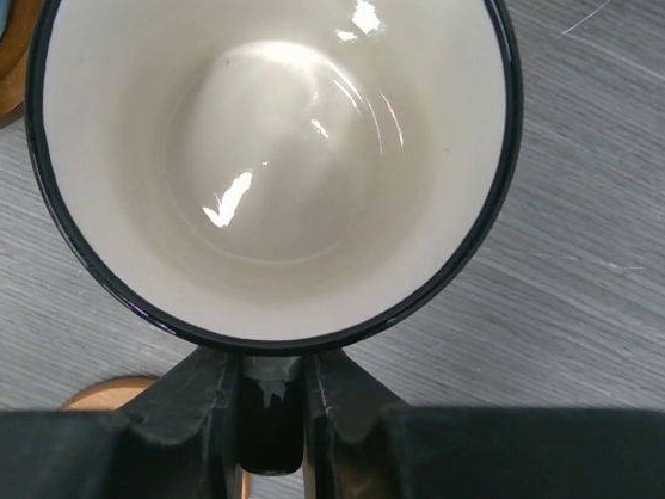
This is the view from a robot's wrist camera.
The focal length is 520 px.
Check: the point at (x=503, y=404) nearer than 35 centimetres to camera?
yep

Check: the point at (x=241, y=299) nearer than 20 centimetres to camera?
yep

Check: the point at (x=313, y=214) nearer than 30 centimetres to camera?
yep

Check: the point at (x=283, y=78) nearer than 9 centimetres to camera?
nope

